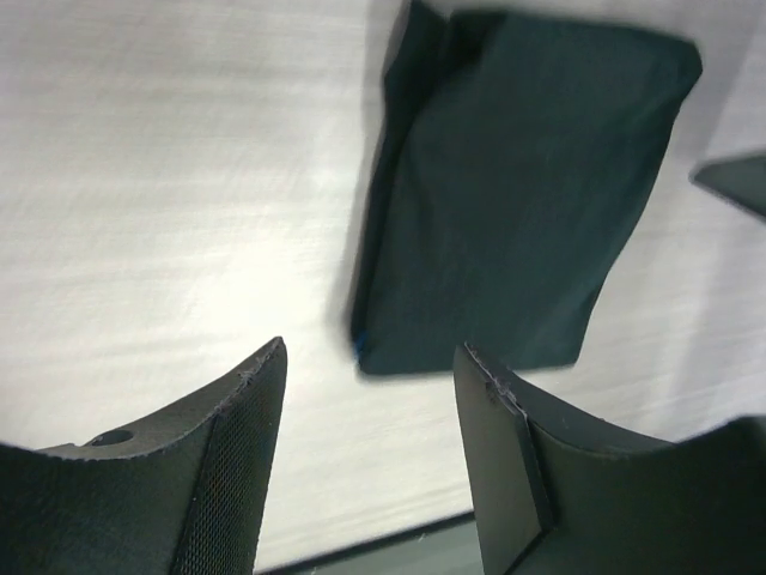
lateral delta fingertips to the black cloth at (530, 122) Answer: About 98 millimetres right.
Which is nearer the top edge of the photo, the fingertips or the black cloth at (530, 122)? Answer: The black cloth at (530, 122) is nearer the top of the photo than the fingertips.
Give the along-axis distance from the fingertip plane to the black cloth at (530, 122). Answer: About 188 millimetres, forward only.
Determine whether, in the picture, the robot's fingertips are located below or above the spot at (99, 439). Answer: In the picture, the robot's fingertips are above the spot at (99, 439).
